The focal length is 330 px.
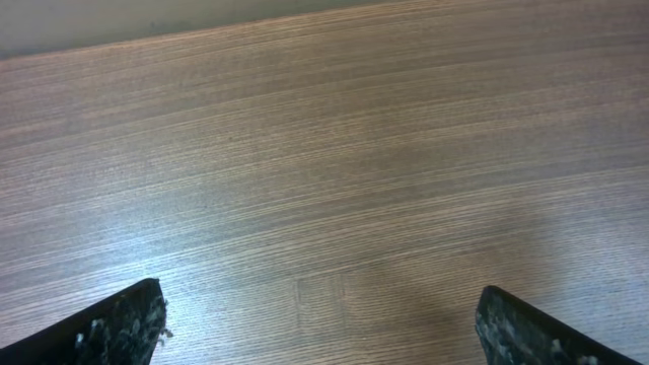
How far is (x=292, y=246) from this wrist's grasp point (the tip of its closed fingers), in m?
0.192

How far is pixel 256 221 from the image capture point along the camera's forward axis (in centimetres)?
29.3

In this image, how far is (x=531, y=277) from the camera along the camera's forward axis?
0.268m

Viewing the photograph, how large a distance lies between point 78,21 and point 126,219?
0.755 ft

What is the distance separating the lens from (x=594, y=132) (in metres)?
0.310

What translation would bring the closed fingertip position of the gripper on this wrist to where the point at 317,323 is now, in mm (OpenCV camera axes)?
(-5, 79, 167)

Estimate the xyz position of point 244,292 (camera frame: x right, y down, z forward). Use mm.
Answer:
(-67, 91, 273)

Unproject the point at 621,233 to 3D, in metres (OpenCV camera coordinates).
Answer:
(0.253, 0.043, 0.277)

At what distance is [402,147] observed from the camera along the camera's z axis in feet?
1.022

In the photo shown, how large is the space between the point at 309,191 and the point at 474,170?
5.98 inches

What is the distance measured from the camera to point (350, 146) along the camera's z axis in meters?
0.314

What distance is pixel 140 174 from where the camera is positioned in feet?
1.026

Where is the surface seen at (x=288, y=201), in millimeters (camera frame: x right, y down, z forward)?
(-33, 16, 298)

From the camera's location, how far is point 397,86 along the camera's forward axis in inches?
13.16

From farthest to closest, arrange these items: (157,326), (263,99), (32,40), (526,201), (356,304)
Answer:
(32,40), (263,99), (526,201), (356,304), (157,326)

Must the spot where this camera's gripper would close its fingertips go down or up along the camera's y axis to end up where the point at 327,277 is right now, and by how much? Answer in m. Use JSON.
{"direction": "down", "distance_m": 0.045}

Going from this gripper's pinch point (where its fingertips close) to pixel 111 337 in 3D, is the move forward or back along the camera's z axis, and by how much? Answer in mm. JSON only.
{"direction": "back", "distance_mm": 23}

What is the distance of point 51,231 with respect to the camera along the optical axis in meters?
0.297

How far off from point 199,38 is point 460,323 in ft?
1.262

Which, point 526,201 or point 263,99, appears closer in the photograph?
point 526,201

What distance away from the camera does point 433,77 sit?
1.103ft

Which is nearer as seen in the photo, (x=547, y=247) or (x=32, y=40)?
(x=547, y=247)

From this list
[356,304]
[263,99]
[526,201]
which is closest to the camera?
[356,304]

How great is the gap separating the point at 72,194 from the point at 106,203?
0.123ft

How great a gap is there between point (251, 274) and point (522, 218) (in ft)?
0.783

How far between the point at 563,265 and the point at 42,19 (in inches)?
21.88

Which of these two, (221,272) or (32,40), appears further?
(32,40)
